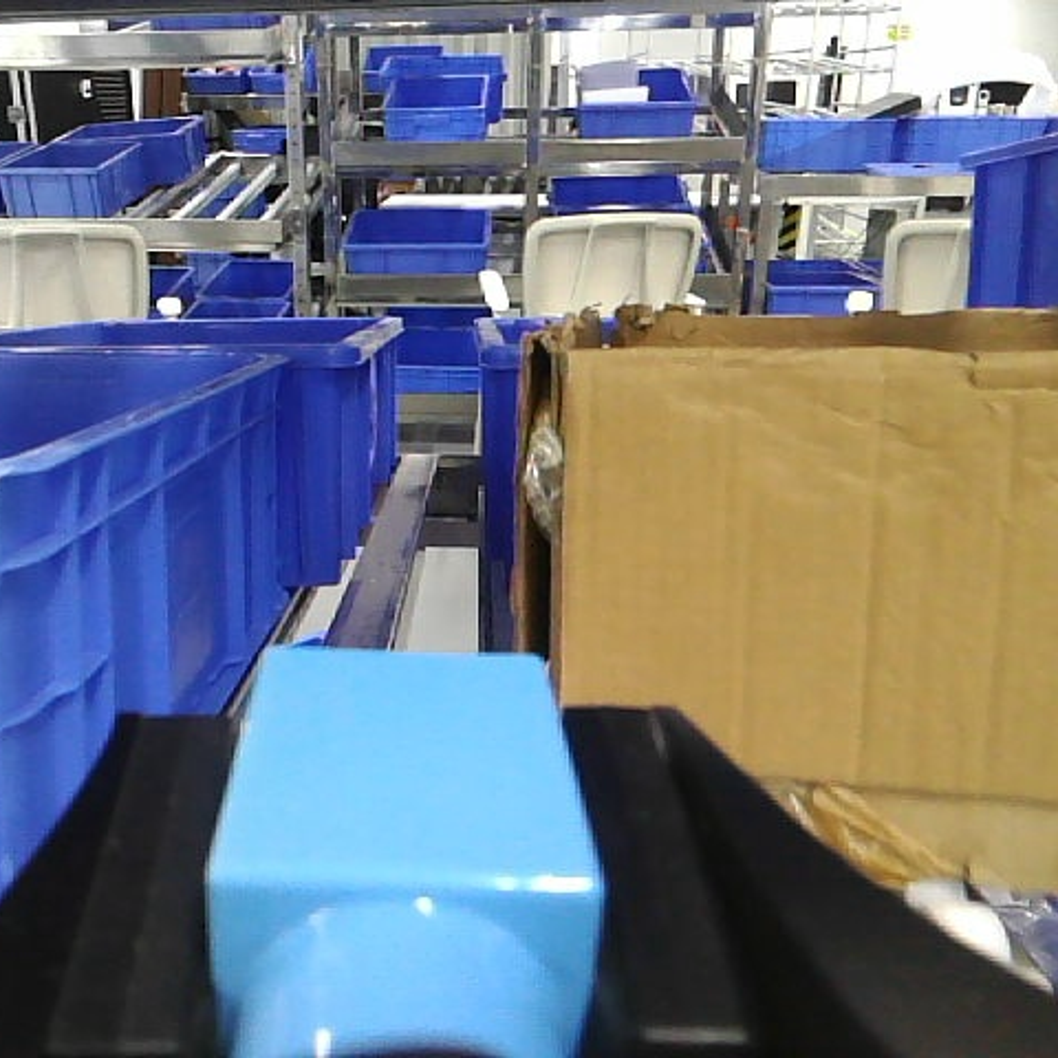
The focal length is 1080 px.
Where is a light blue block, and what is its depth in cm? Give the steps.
Location: (406, 891)
Edge pixels: (212, 853), (594, 853)
Size in the image = 594 - 212 = 382 px
Real size ≈ 2.9 cm
Depth = focal length * real size / size in the image = 1080 * 2.9 / 382 = 8.2 cm
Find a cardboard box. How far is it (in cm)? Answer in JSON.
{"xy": [823, 549], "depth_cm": 38.9}
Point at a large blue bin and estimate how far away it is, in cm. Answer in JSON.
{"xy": [1034, 192], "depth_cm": 92.7}
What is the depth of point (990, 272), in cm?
100.4
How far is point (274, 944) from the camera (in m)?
0.080
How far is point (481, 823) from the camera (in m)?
0.085
